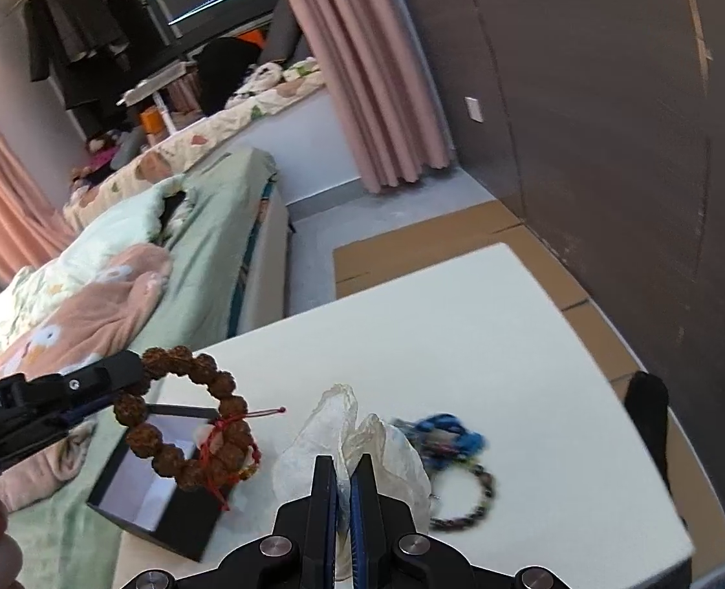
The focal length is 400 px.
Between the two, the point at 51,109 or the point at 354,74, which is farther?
the point at 51,109

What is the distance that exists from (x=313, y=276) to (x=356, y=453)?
1350mm

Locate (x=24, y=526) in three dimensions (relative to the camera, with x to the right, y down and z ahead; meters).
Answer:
(-0.448, 0.281, 0.313)

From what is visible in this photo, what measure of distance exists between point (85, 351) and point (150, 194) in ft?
2.056

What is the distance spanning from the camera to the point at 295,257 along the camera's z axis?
5.353ft

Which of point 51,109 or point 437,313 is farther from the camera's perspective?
point 51,109

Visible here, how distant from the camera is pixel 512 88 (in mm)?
937

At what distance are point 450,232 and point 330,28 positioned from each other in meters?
0.938

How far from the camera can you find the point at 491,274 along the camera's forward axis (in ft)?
1.308

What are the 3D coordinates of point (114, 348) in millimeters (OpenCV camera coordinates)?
(-395, 73, 546)

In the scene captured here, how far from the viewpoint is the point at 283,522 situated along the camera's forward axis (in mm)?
80

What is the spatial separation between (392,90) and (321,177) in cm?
54.9

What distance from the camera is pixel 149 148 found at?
1744 millimetres

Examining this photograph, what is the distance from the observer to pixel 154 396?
44.6 cm

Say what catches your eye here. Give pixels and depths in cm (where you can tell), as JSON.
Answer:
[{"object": "blue bracelet", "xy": [442, 432]}, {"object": "dark bead bracelet", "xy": [468, 503]}, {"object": "clear plastic bag", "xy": [374, 447]}, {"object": "red cord bracelet", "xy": [235, 452]}, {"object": "green cover", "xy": [177, 258], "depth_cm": 82.8}, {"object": "black box", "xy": [164, 497]}]

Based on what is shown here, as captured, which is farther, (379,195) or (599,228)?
(379,195)

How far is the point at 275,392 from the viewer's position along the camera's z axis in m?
0.369

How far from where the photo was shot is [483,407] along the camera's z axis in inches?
11.01
